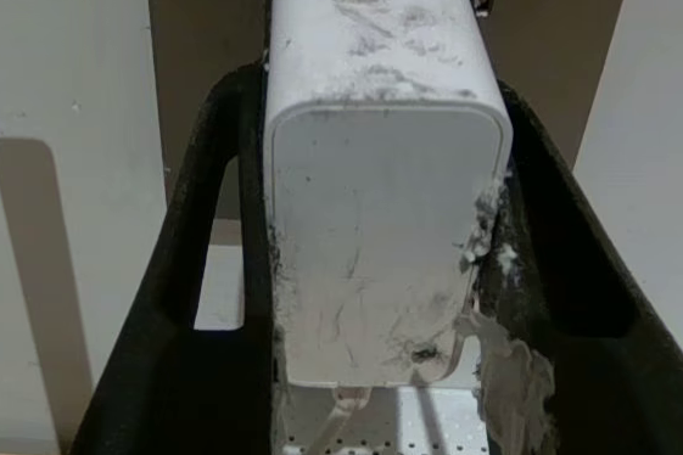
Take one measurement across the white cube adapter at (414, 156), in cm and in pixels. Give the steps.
Actual span ≈ 2.9 cm
Edge pixels: (263, 156), (508, 156)
Span in the image = 508 − 263 = 245 px
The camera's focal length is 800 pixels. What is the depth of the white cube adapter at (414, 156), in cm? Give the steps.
Depth = focal length × actual span ÷ span in the image = 800 × 2.9 ÷ 245 = 9.5 cm
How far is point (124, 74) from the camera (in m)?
0.167
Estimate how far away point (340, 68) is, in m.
0.095
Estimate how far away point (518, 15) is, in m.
0.146
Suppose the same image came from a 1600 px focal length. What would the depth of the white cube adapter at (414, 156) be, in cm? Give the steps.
Depth = focal length × actual span ÷ span in the image = 1600 × 2.9 ÷ 245 = 18.9 cm
